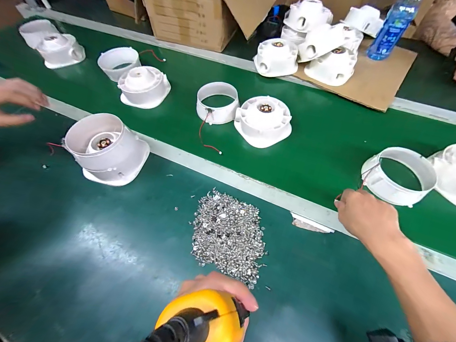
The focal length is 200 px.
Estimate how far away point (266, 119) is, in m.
0.488
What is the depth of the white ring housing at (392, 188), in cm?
42.8
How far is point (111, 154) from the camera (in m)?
0.392
